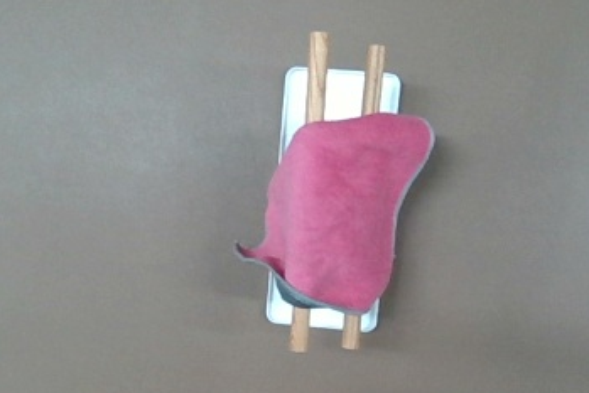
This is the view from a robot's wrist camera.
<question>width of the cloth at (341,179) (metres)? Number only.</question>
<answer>0.110</answer>
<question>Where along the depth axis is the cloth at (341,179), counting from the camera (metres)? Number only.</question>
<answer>0.497</answer>
